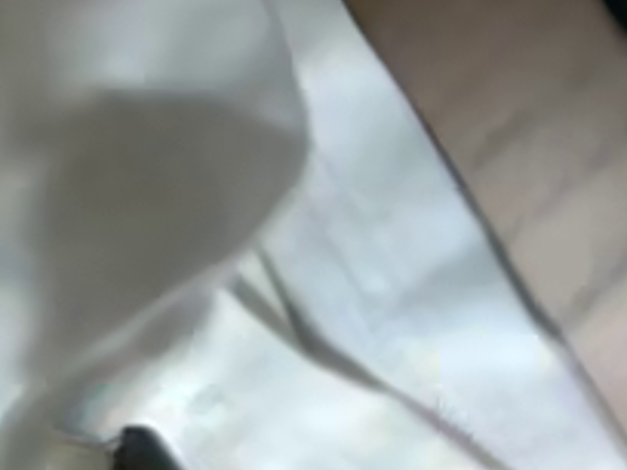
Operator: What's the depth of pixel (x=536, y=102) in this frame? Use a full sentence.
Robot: The depth of pixel (x=536, y=102) is 12.7 cm.
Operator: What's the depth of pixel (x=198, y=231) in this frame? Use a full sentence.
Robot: The depth of pixel (x=198, y=231) is 13.2 cm.
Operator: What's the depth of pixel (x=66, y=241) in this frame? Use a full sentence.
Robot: The depth of pixel (x=66, y=241) is 13.4 cm.
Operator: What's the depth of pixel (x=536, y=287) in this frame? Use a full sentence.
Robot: The depth of pixel (x=536, y=287) is 14.0 cm.
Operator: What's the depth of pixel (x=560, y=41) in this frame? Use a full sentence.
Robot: The depth of pixel (x=560, y=41) is 12.3 cm.
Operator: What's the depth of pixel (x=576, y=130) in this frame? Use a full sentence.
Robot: The depth of pixel (x=576, y=130) is 12.9 cm.
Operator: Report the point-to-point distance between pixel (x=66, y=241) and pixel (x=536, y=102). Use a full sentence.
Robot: The distance separating pixel (x=66, y=241) and pixel (x=536, y=102) is roughly 6.1 cm.
